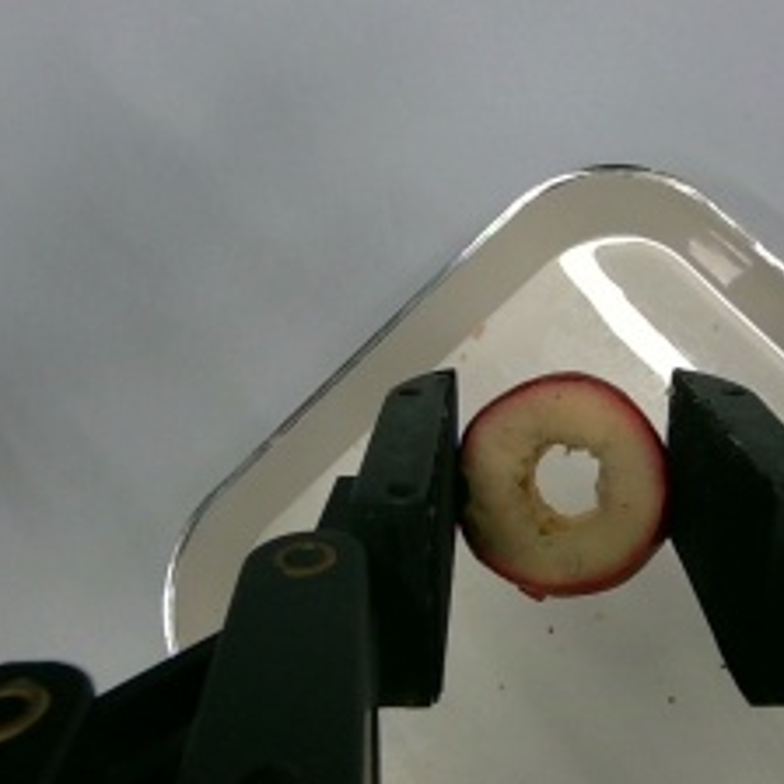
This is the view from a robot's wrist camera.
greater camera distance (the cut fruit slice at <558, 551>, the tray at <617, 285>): tray
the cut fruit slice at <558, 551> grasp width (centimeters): 2
